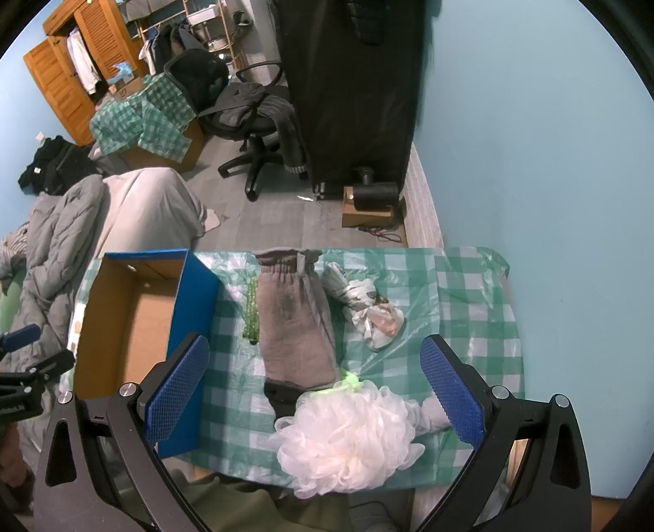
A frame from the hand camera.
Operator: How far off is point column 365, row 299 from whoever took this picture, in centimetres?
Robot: about 35.8 centimetres
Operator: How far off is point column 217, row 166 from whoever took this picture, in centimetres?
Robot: about 163.7 centimetres
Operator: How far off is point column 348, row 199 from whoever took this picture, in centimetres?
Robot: about 124.7 centimetres
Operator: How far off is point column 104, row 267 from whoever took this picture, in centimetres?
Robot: about 35.2 centimetres
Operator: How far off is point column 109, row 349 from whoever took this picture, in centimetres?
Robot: about 34.5 centimetres
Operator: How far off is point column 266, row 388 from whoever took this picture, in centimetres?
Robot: about 29.6 centimetres
